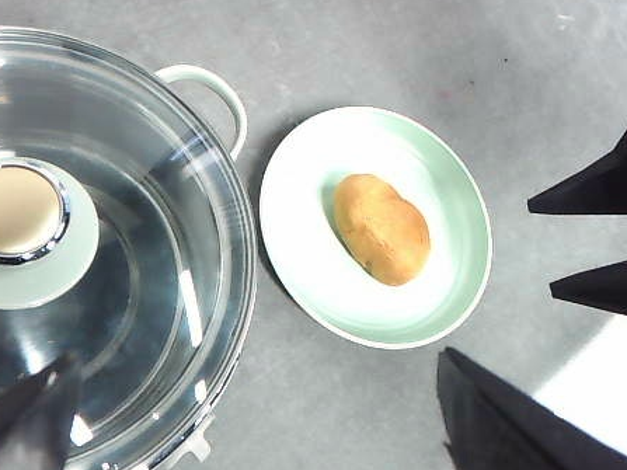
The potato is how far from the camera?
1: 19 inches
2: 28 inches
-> 1
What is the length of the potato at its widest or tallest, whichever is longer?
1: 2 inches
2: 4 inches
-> 2
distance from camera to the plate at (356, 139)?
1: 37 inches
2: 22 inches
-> 2
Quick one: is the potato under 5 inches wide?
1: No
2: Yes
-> 2
